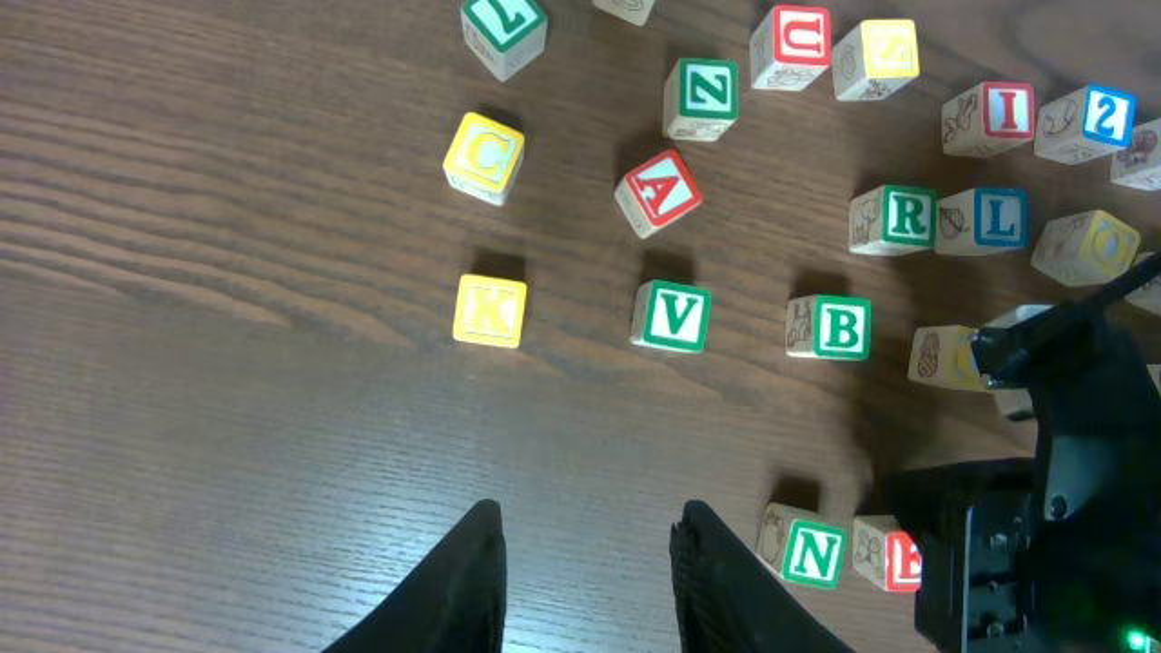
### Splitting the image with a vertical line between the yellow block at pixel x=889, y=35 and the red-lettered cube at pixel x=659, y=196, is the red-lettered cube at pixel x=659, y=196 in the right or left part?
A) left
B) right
A

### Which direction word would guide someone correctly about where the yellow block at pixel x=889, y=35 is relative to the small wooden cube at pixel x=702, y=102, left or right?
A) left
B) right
B

